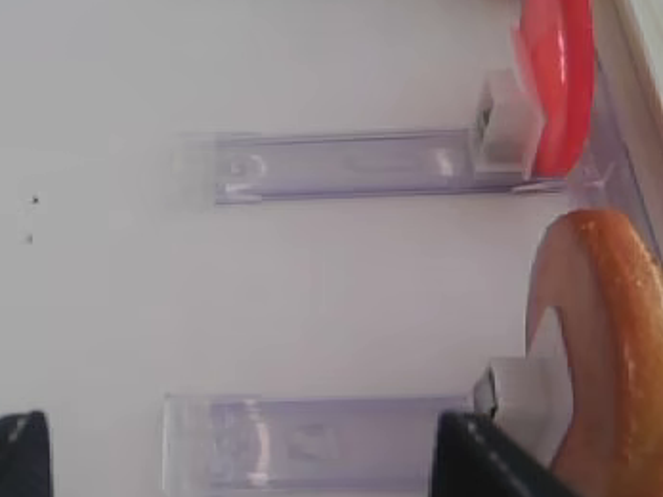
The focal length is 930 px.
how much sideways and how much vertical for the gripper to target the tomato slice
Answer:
11.7 centimeters right; 0.9 centimeters up
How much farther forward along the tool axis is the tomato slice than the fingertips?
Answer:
23.3 centimeters
